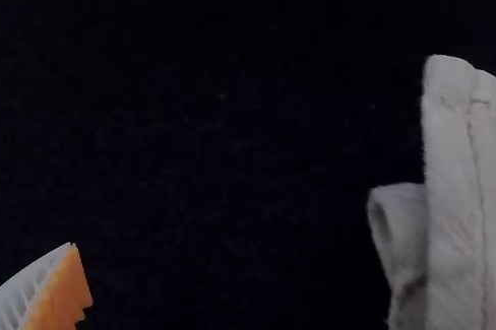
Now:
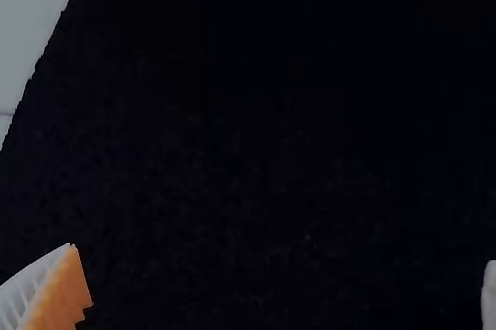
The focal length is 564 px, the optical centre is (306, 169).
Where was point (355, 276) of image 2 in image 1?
[294, 138]
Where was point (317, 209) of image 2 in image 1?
[235, 63]
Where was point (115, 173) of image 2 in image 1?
out of view
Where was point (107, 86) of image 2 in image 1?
out of view
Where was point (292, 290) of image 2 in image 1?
[210, 169]
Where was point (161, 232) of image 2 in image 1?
[45, 128]
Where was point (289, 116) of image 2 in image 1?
out of view
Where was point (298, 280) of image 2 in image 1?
[217, 155]
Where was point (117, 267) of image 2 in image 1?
out of view
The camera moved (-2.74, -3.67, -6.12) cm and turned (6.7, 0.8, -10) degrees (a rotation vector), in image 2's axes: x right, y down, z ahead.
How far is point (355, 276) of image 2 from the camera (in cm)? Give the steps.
Match in image 1: (294, 138)
Lens distortion: small
Without the rotation = (294, 138) rotated by (-6.7, -0.8, 10) degrees = (286, 201)
Parallax in y = 201 − 276 = -75 px
Pixels from centre = 201 − 169 = 32 px
Depth = (focal length × move down − pixels from centre × move ahead) / parallax = (564 × (-3.67) − 32 × (-6.12)) / (-75) = (-2069.88 − (-195.84)) / (-75) = -1874.04 / (-75) = 25.0 cm
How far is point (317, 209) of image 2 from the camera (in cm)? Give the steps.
Match in image 1: (235, 63)
Lens distortion: small
Without the rotation = (235, 63) rotated by (-6.7, -0.8, 10) degrees = (242, 118)
Parallax in y = 118 − 209 = -91 px
Pixels from centre = 118 − 169 = -51 px
Depth = (focal length × move down − pixels from centre × move ahead) / parallax = (564 × (-3.67) − (-51) × (-6.12)) / (-91) = (-2069.88 − 312.12) / (-91) = -2382 / (-91) = 26.2 cm
